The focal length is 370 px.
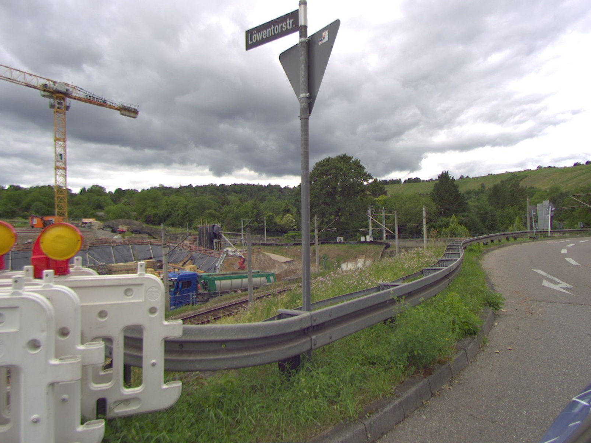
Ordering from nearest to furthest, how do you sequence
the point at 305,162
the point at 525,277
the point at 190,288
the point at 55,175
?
the point at 305,162, the point at 525,277, the point at 190,288, the point at 55,175

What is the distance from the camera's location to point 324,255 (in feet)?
212

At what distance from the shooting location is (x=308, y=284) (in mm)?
33688

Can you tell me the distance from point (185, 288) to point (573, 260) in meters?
26.1

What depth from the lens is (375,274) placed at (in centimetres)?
745

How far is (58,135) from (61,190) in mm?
9936

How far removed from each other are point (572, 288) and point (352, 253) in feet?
178

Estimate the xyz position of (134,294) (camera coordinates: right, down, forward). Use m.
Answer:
(-17.28, 7.51, 39.22)

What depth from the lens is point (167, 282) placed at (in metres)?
26.0

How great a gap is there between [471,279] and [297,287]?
25157 millimetres

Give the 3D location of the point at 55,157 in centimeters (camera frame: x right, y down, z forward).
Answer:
(-4280, -1106, 6469)

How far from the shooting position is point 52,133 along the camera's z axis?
65.8 meters

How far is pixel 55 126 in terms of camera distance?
66204mm

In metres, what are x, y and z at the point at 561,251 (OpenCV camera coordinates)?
(13.33, 1.46, 18.62)

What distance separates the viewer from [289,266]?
63.0m

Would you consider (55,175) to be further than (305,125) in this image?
Yes

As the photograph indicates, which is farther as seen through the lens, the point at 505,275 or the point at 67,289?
the point at 67,289

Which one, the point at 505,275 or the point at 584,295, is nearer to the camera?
the point at 584,295

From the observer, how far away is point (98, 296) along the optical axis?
38.2 meters

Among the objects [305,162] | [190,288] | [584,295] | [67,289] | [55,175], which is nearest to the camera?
[305,162]

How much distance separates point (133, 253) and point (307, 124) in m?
74.3

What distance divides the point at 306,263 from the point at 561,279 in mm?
55659

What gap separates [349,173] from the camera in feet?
253
